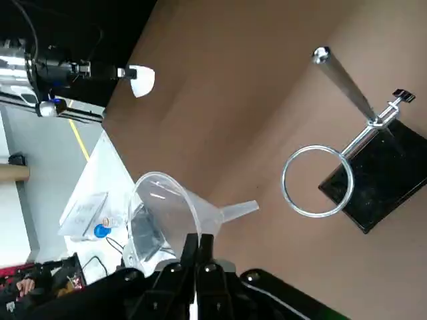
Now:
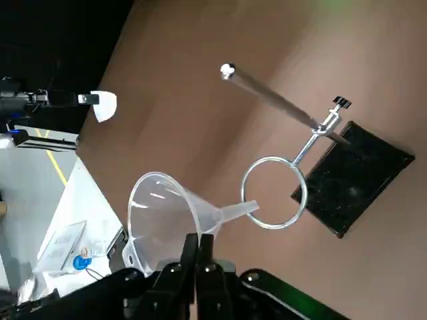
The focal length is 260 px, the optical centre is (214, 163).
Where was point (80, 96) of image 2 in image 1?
[119, 69]
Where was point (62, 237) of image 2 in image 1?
[84, 206]
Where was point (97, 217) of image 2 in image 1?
[119, 190]
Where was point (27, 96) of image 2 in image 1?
[70, 66]
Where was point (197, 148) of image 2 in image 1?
[225, 130]
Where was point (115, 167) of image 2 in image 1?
[139, 143]
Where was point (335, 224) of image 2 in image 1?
[362, 218]
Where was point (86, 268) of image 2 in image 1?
[106, 237]
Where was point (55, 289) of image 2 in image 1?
[75, 253]
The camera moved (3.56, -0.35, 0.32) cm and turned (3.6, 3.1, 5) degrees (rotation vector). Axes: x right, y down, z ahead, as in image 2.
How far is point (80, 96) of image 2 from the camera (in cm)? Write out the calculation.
Match in image 1: (119, 69)
Lens distortion: small
With the camera's turn undone = (119, 69) rotated by (-3.6, -3.1, -5) degrees = (98, 94)
Parallax in x = 98 − 80 = 18 px
Pixels from centre = 98 − 214 = -116 px
Depth = (focal length × move right − pixels from centre × move ahead) / parallax = (260 × 3.56 − (-116) × 0.32) / 18 = (925.6 − (-37.12)) / 18 = 962.72 / 18 = 53.5 cm
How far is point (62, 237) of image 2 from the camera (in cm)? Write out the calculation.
Match in image 1: (84, 206)
Lens distortion: small
With the camera's turn undone = (84, 206) rotated by (-3.6, -3.1, -5) degrees = (69, 237)
Parallax in x = 69 − 62 = 7 px, too small to triangulate
Estimated depth ≈ 120.4 cm
